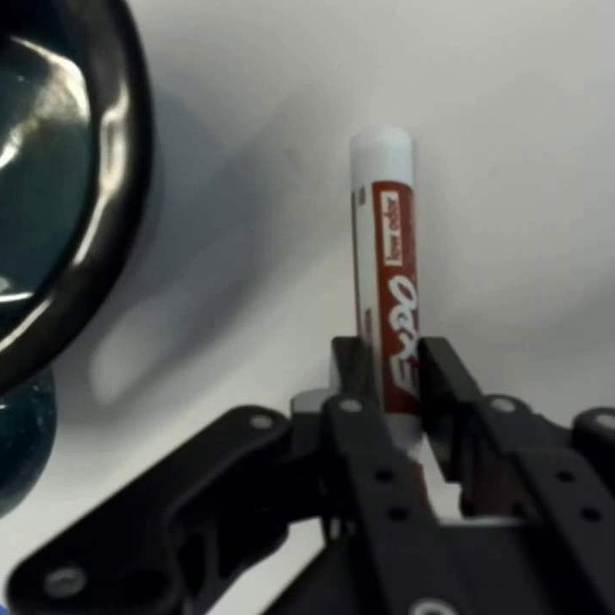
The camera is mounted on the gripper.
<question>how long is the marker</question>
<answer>approximately 82 mm</answer>
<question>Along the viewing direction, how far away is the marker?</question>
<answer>approximately 172 mm</answer>
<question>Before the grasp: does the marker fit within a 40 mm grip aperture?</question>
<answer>yes</answer>
